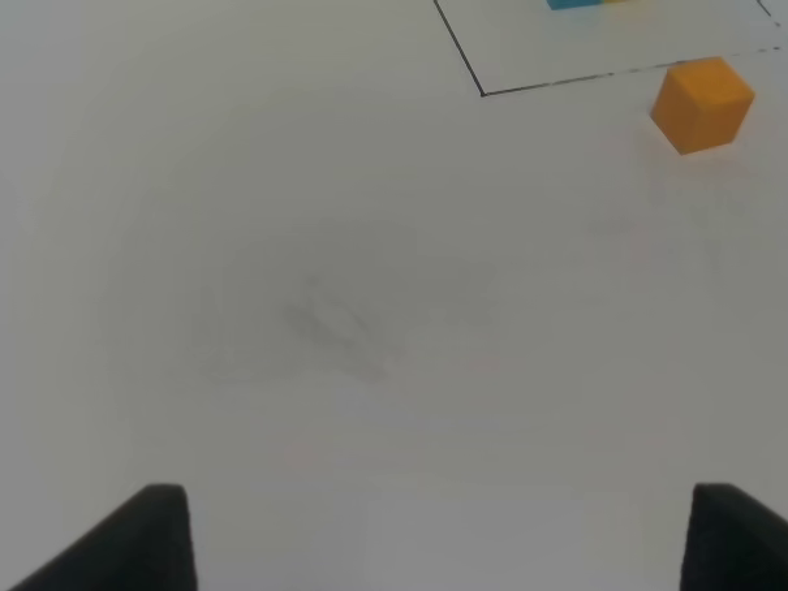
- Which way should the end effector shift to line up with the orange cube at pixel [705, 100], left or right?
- Right
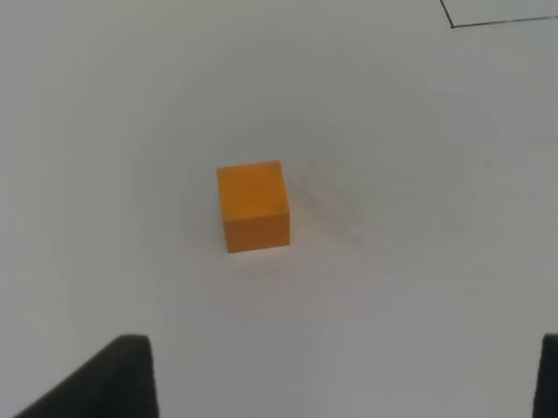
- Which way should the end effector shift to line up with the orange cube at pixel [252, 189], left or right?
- Left
